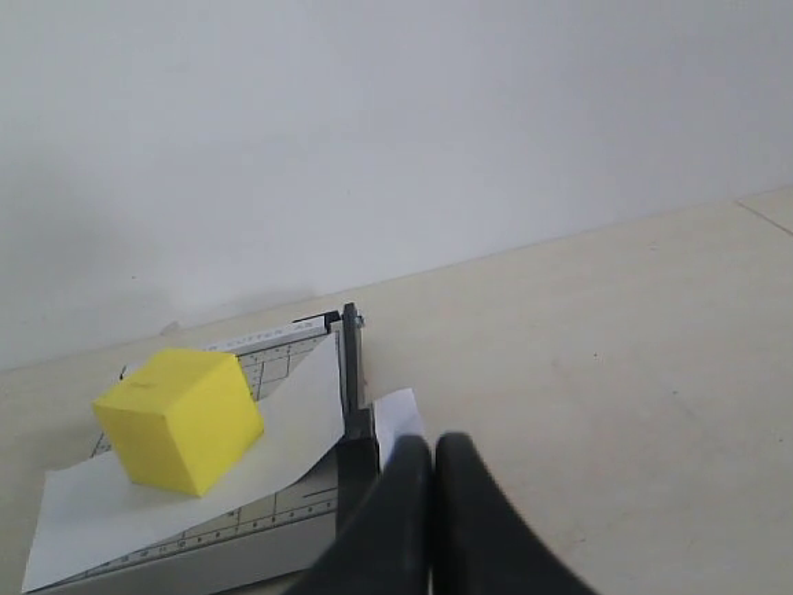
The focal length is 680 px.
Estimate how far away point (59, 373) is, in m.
0.667
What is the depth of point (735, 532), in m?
0.352
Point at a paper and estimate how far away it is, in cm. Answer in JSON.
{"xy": [99, 515], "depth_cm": 40.5}
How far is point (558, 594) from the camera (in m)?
0.071
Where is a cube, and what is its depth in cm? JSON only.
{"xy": [179, 422], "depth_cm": 38.5}
